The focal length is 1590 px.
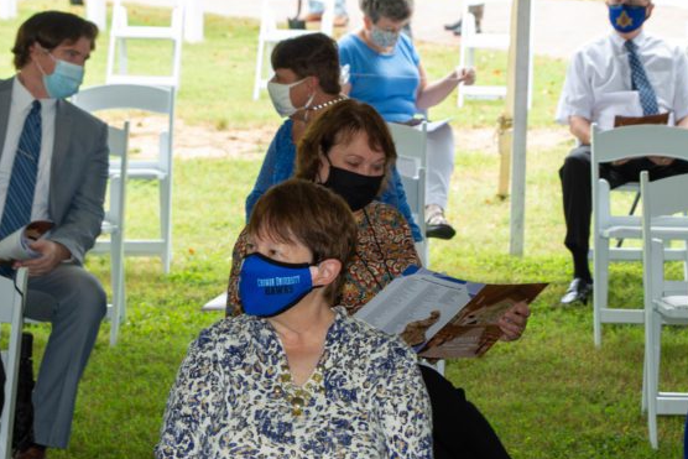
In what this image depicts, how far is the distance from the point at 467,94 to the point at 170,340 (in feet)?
12.9

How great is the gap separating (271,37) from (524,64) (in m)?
4.55

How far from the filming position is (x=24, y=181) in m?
5.59

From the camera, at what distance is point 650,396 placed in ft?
18.4

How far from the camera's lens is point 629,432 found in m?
5.71

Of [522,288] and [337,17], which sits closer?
[522,288]

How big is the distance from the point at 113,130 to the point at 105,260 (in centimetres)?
141

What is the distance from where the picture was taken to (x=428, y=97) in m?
7.93

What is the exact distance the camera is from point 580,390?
6162 mm

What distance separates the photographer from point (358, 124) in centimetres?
452

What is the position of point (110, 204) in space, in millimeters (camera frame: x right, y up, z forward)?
(-1049, 111, 7119)

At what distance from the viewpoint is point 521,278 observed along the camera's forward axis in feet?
25.2

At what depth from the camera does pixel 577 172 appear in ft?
24.1

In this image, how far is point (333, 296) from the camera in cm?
356

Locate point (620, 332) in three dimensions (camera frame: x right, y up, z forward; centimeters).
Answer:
(120, -45, 693)

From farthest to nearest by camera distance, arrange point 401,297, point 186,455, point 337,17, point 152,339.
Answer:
1. point 337,17
2. point 152,339
3. point 401,297
4. point 186,455

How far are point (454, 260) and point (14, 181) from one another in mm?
2951

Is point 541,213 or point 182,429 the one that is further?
point 541,213

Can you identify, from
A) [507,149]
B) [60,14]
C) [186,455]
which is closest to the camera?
[186,455]

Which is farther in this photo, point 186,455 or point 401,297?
point 401,297

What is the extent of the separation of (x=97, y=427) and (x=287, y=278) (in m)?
2.47

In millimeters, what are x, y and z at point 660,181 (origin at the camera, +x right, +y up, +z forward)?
(1157, 177, 5814)

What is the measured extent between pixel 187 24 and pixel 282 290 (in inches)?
448
